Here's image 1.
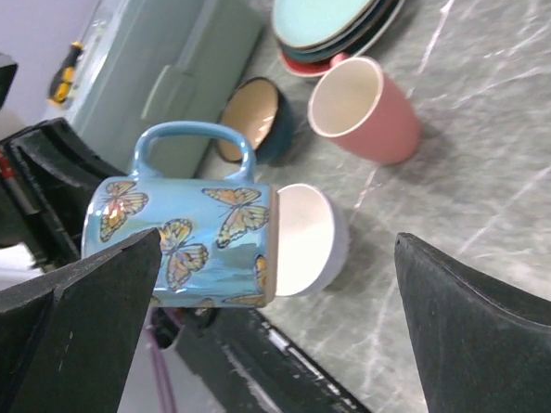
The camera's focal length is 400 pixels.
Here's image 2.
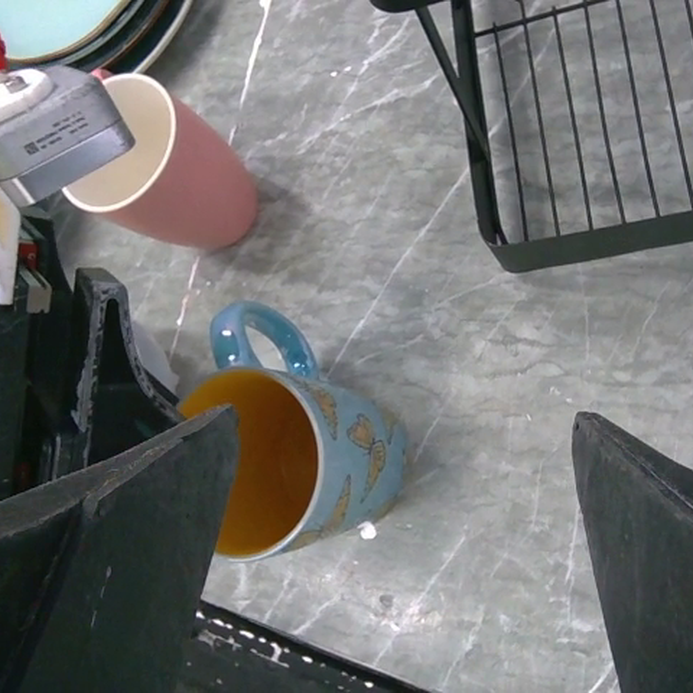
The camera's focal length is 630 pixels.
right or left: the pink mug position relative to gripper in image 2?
left
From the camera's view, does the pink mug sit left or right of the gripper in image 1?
right
